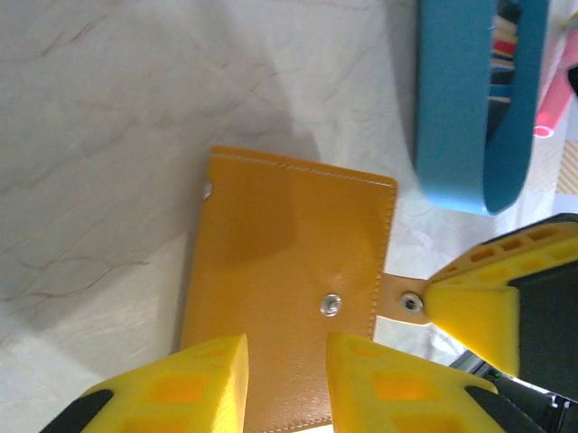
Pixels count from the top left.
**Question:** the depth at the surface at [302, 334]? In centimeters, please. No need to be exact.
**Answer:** Approximately 13 centimeters.

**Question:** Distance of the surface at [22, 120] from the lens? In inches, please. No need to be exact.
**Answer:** 4 inches.

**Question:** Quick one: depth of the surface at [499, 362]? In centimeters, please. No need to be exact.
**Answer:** 13 centimeters, roughly.

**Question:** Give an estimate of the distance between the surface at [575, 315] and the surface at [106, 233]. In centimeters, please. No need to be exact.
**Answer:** 15 centimeters

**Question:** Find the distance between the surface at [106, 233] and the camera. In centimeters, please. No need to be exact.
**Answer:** The camera is 11 centimeters from the surface at [106, 233].

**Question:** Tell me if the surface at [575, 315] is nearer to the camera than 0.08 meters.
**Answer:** No

